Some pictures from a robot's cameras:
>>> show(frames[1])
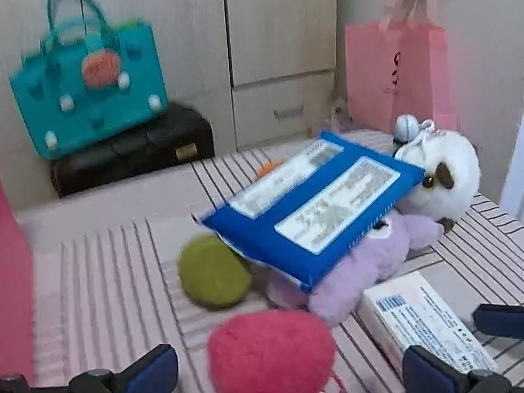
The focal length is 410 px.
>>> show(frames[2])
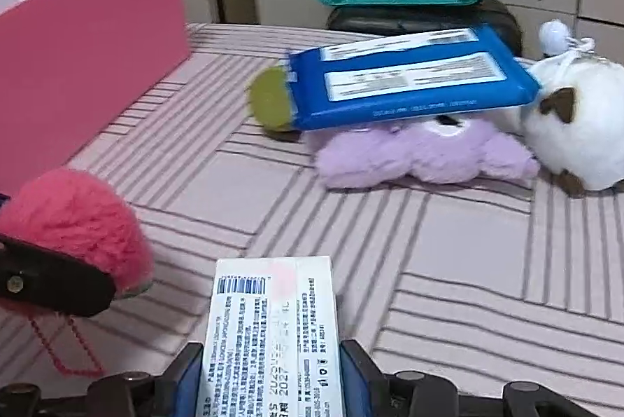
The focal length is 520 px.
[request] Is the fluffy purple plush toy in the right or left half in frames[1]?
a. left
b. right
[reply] b.
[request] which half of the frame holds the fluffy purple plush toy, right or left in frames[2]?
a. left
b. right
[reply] b.
